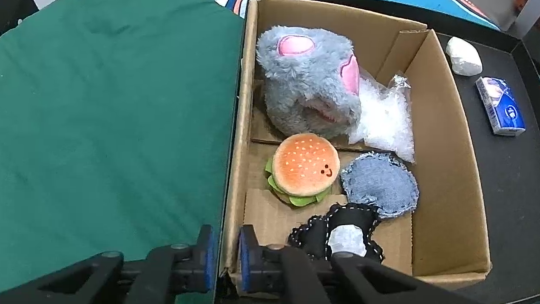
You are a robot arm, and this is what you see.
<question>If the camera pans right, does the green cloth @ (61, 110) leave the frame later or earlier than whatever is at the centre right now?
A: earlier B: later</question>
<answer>A</answer>
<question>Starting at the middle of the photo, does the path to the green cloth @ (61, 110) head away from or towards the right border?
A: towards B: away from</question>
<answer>B</answer>
